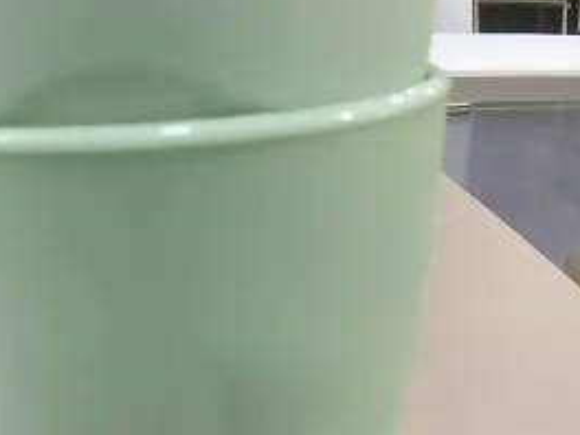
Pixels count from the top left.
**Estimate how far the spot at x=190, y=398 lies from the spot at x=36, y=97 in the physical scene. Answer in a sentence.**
The spot at x=36, y=97 and the spot at x=190, y=398 sit about 0.033 meters from each other.

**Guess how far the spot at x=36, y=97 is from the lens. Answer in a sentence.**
From the look of it, the spot at x=36, y=97 is 0.066 meters from the camera.

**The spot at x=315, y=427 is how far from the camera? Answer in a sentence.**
The distance from the camera to the spot at x=315, y=427 is 0.085 meters.

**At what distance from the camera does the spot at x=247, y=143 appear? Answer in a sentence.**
The spot at x=247, y=143 has a depth from the camera of 0.067 meters.

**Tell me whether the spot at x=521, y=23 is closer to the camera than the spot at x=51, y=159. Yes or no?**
No

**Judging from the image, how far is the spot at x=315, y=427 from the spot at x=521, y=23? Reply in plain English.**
Straight-line distance, the spot at x=315, y=427 to the spot at x=521, y=23: 6.973 meters.

